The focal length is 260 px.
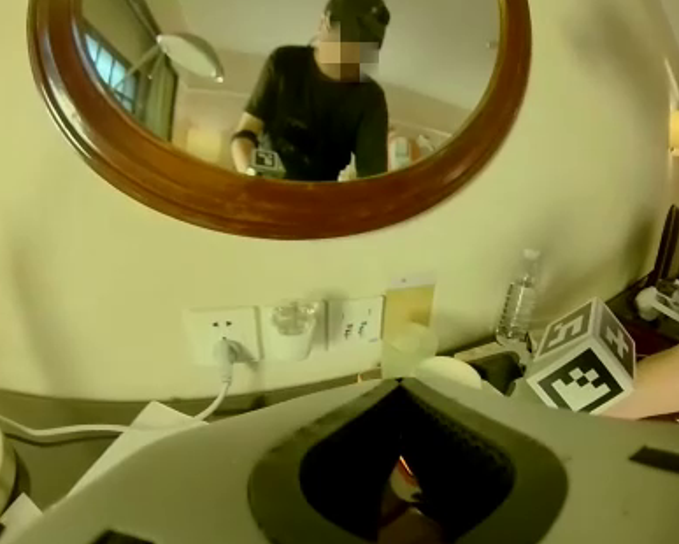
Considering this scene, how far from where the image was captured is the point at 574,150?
0.471m

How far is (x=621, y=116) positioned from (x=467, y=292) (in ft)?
3.116

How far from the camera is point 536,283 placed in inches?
18.00

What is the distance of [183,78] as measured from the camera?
25.0cm

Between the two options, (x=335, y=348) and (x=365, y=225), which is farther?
(x=335, y=348)

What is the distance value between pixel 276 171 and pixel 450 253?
1.032ft

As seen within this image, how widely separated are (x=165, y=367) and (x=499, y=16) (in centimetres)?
80.8

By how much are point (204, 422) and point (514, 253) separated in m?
0.637

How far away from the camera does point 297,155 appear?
1.014ft

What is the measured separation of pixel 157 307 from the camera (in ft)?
1.078

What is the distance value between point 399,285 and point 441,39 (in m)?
0.405

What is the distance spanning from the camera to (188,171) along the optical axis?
0.874 ft

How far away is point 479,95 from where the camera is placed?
13.70 inches

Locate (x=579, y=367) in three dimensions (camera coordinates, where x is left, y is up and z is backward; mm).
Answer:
(-175, -79, -146)

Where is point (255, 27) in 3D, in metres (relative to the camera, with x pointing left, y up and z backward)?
(0.119, 0.289, -0.249)

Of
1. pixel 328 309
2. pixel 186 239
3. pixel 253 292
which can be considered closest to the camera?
pixel 186 239

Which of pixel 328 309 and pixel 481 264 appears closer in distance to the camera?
pixel 328 309

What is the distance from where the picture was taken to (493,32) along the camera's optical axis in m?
0.314

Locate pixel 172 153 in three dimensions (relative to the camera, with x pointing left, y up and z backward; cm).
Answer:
(18.5, 12.1, -25.8)

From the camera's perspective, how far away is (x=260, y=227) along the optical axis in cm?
30.8

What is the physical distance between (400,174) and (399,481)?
390 millimetres

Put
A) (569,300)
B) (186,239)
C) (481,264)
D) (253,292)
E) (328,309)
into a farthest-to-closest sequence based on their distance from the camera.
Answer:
(569,300), (481,264), (328,309), (253,292), (186,239)
